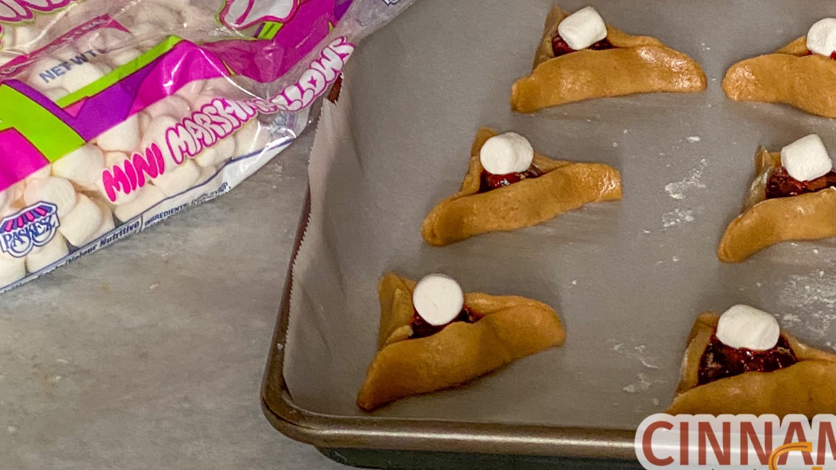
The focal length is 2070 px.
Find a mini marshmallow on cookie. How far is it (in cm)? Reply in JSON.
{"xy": [748, 329], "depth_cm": 53.2}
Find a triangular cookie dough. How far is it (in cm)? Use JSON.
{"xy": [776, 385], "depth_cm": 52.4}
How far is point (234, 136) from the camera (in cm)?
59.6
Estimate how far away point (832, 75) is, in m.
0.620
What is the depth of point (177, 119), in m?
0.579
